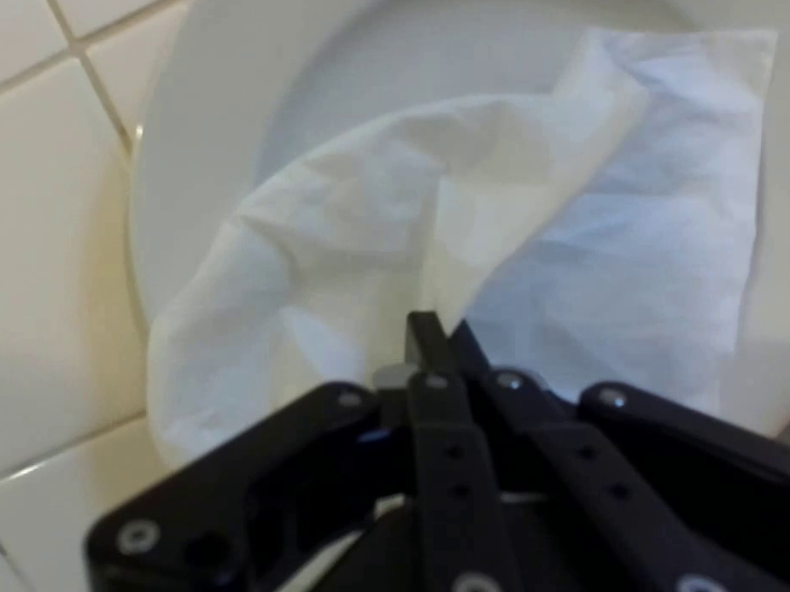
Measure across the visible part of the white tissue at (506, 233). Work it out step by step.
Physical span ≈ 15.8 cm
Edges: (200, 266), (754, 208)
Span in the image = √((754 − 200)² + (266 − 208)²) = 557 px
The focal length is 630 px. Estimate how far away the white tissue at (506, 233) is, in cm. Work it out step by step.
Depth = focal length × physical span ÷ span in the image = 630 × 15.8 ÷ 557 = 17.9 cm
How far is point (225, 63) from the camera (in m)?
0.173
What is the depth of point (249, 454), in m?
0.104
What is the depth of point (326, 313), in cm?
18.2
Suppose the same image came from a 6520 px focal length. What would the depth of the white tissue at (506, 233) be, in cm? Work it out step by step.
Depth = focal length × physical span ÷ span in the image = 6520 × 15.8 ÷ 557 = 184.9 cm
